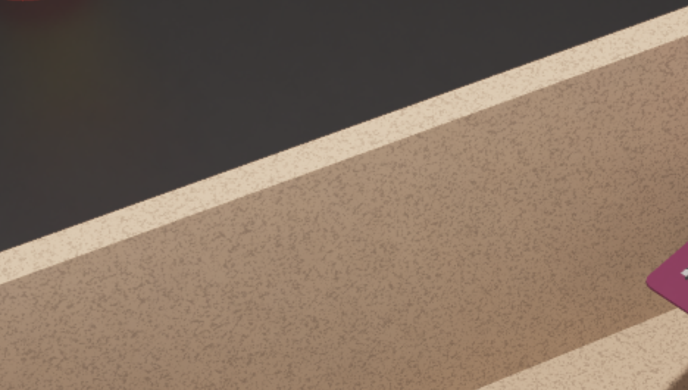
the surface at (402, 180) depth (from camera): 51.9 cm.
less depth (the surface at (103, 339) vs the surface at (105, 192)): The surface at (103, 339).
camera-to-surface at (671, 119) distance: 55.2 cm.
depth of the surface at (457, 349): 57.7 cm.
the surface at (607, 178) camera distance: 55.6 cm.
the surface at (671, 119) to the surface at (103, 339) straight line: 18.1 cm.
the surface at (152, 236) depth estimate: 49.2 cm.
